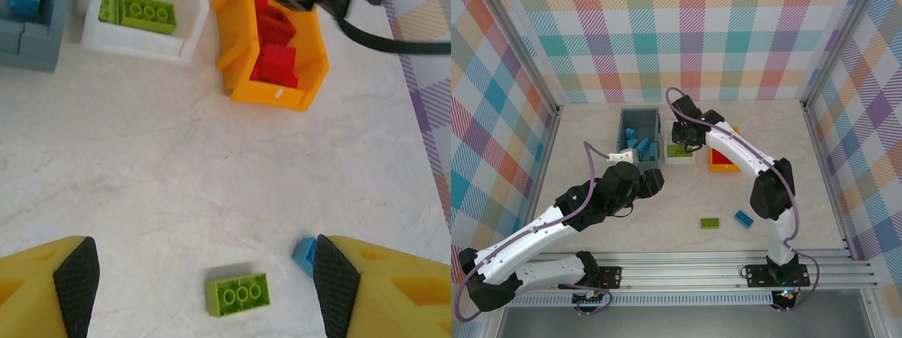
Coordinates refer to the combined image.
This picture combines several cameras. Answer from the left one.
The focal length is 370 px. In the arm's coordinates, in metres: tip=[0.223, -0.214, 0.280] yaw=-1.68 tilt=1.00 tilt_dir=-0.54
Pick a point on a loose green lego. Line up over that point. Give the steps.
Loose green lego: at (237, 294)
Spot straight below the gripper: (31, 273)
Offset right in the image ~ 0.186 m
Offset up in the image ~ -0.020 m
Image right, in the arm's axes = (cos(yaw), sin(yaw)) = (cos(-1.68), sin(-1.68)) = (-0.109, -0.994)
Image up, in the arm's axes = (-sin(yaw), cos(yaw)) = (0.994, -0.109)
Move = offset right * image right + offset up * image up = 0.186 * (-0.109, -0.994) + (-0.020) * (0.994, -0.109) = (-0.040, -0.183) m
Goal = tip + move = (0.223, -0.214) + (-0.040, -0.183) = (0.183, -0.397) m
Length of the move = sqrt((-0.040)**2 + (-0.183)**2) = 0.187 m
Lined up before moving (within 0.02 m)? 0.187 >= 0.02, so no
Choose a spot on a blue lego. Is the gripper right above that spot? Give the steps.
Blue lego: at (304, 253)
Spot straight below the gripper: (31, 273)
Offset right in the image ~ 0.284 m
Offset up in the image ~ 0.021 m
Image right, in the arm's axes = (cos(yaw), sin(yaw)) = (cos(-1.68), sin(-1.68)) = (-0.109, -0.994)
Image up, in the arm's axes = (-sin(yaw), cos(yaw)) = (0.994, -0.109)
Move = offset right * image right + offset up * image up = 0.284 * (-0.109, -0.994) + 0.021 * (0.994, -0.109) = (-0.010, -0.285) m
Goal = tip + move = (0.223, -0.214) + (-0.010, -0.285) = (0.213, -0.499) m
Length of the move = sqrt((-0.010)**2 + (-0.285)**2) = 0.285 m
Lined up (within 0.02 m)? 0.285 >= 0.02, so no
